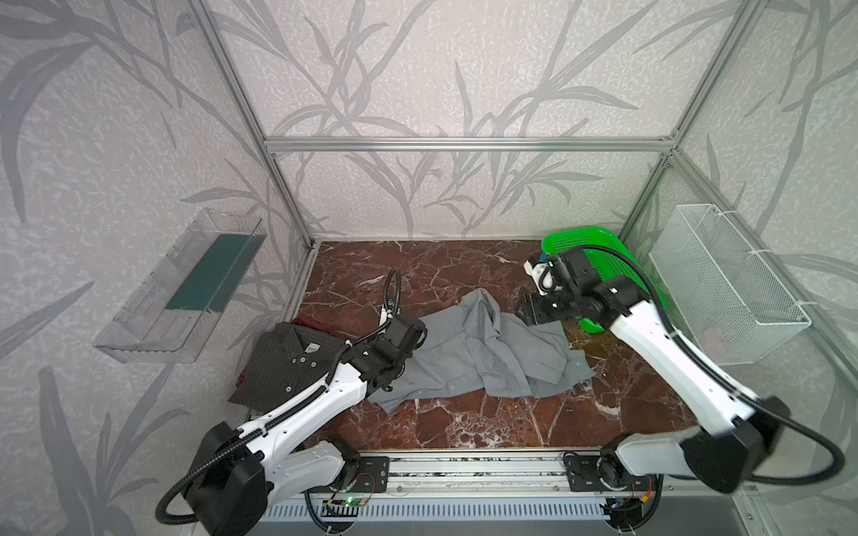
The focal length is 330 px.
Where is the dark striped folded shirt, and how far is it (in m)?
(283, 351), 0.887 m
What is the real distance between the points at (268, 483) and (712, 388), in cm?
58.5
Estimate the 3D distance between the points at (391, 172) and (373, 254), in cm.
31.1
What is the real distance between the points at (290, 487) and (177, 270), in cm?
49.8
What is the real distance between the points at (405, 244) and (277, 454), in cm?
88.2
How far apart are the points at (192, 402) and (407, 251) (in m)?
0.734
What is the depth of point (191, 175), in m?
0.733
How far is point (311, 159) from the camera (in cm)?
103.0
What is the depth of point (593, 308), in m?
0.515
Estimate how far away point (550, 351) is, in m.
0.898
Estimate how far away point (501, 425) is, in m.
0.833
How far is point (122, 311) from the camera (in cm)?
57.2
